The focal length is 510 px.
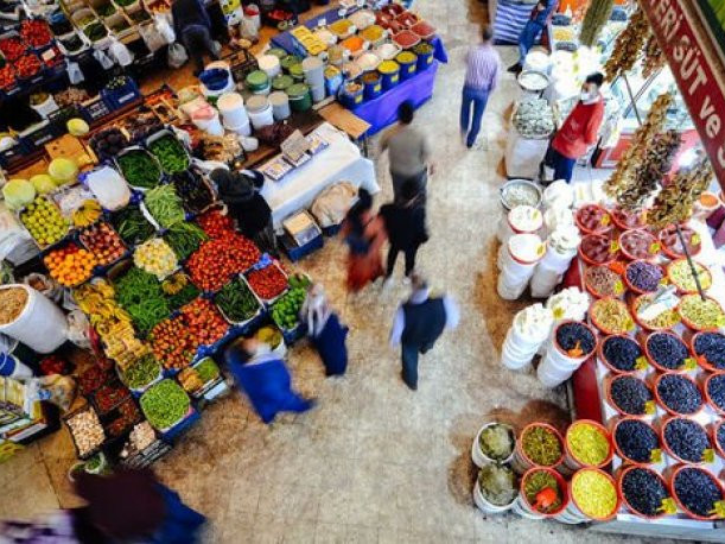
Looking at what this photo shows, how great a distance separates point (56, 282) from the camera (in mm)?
6068

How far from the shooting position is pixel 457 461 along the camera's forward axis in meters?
5.37

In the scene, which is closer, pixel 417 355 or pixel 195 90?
pixel 417 355

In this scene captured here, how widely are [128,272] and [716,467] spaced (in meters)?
6.29

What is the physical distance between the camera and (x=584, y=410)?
17.4 ft

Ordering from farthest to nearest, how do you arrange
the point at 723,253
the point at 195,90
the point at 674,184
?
the point at 195,90 > the point at 723,253 > the point at 674,184

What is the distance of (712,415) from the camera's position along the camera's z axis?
15.2ft

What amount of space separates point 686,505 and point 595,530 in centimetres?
101

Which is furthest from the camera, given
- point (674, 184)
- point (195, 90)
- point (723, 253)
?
point (195, 90)

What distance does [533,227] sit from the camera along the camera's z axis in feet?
19.7

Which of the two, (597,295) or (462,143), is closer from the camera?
(597,295)

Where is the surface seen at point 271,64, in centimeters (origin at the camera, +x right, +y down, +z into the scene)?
(-132, -299, 732)

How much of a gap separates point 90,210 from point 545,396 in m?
5.59

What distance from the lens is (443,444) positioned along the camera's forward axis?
18.0 feet

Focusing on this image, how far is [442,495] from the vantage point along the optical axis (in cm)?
519

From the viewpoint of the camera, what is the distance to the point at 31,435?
216 inches

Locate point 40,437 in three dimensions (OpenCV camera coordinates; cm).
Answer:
(-356, 184, 564)

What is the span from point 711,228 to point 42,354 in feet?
26.6

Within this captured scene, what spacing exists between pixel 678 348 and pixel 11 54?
9.54 m

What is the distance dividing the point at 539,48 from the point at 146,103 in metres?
6.40

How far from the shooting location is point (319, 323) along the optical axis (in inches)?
197

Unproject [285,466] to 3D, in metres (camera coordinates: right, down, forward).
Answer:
(-0.82, 2.06, 5.38)
